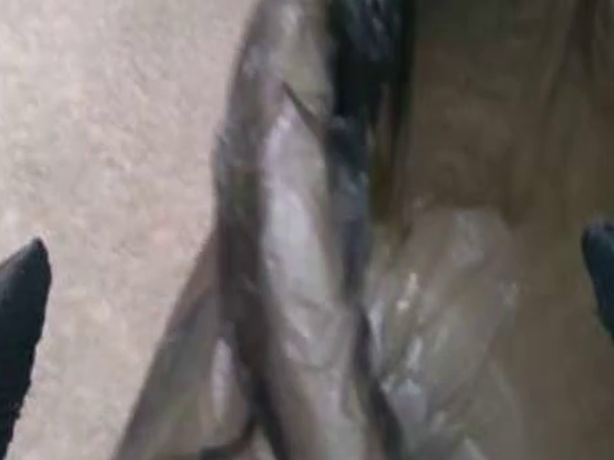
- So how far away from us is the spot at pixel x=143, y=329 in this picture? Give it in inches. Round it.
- About 13in.
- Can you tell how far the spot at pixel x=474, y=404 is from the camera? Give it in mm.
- Looks like 312mm.
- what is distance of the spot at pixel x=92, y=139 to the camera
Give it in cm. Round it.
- About 36cm from the camera.
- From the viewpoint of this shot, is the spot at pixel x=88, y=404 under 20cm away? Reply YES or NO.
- NO
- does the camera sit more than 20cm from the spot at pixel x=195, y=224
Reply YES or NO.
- YES
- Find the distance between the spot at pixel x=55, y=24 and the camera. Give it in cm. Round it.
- Close to 38cm.
